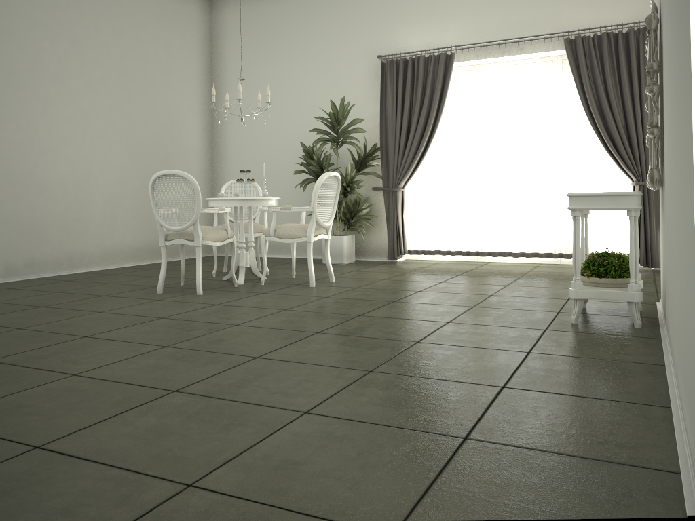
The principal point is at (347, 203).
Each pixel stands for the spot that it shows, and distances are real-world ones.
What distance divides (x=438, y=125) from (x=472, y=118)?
43cm

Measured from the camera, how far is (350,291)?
17.0 ft

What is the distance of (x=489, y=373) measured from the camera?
2.63 m

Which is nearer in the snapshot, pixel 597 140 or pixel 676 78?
pixel 676 78

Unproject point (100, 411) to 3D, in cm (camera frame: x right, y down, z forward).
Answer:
(-91, 77, 221)

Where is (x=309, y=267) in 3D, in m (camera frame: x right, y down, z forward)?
(-0.35, 0.59, 5.51)

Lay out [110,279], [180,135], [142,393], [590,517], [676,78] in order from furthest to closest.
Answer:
[180,135] → [110,279] → [142,393] → [676,78] → [590,517]

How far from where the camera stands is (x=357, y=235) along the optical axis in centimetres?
808

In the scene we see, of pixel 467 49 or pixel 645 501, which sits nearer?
pixel 645 501

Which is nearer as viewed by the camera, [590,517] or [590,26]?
[590,517]

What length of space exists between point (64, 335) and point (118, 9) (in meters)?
5.29

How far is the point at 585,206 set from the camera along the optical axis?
3.62m

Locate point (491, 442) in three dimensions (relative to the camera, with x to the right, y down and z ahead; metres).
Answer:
(0.45, 0.75, 1.87)

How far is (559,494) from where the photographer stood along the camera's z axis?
1534 mm

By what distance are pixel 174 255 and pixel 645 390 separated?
23.0 ft

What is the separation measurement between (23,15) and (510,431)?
258 inches

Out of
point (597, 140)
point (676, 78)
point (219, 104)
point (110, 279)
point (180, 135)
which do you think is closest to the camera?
point (676, 78)

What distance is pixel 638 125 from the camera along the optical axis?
6.32m

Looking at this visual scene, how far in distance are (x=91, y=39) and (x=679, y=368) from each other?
7044mm

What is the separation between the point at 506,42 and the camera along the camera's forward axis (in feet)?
23.6

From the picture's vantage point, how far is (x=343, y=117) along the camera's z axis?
7.42m

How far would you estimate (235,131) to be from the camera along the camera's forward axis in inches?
353

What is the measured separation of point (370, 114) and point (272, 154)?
163 cm
